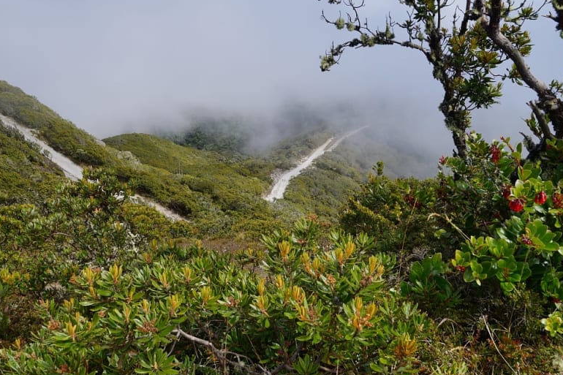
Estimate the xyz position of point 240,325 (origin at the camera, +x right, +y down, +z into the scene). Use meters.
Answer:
(-0.25, 0.85, 1.94)

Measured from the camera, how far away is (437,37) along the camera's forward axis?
323cm

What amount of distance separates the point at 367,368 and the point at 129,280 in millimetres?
1377

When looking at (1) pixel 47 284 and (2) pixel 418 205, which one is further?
(1) pixel 47 284

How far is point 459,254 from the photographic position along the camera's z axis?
1.73 meters

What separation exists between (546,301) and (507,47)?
206 centimetres

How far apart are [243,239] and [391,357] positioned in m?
11.7

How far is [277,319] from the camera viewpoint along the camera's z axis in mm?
1645

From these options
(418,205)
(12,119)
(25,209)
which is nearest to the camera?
(418,205)

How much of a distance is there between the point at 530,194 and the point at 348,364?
142 cm

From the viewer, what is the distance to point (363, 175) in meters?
57.6

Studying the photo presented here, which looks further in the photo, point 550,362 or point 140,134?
point 140,134

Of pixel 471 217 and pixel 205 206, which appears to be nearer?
pixel 471 217

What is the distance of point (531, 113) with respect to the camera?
2.38 metres

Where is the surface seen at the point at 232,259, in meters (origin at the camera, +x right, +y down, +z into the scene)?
(-0.43, 0.62, 2.74)

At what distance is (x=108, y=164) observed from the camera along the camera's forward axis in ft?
98.4

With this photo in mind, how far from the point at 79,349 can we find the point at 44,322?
5.03 ft

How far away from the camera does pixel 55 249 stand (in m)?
4.07

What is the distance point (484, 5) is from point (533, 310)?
242cm

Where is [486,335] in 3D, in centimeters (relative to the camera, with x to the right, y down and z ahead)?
(131, 94, 197)

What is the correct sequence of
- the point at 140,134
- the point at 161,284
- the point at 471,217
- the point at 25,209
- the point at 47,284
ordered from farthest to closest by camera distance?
1. the point at 140,134
2. the point at 25,209
3. the point at 47,284
4. the point at 471,217
5. the point at 161,284

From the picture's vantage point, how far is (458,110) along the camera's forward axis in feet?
10.6

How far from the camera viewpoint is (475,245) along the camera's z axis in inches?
68.2
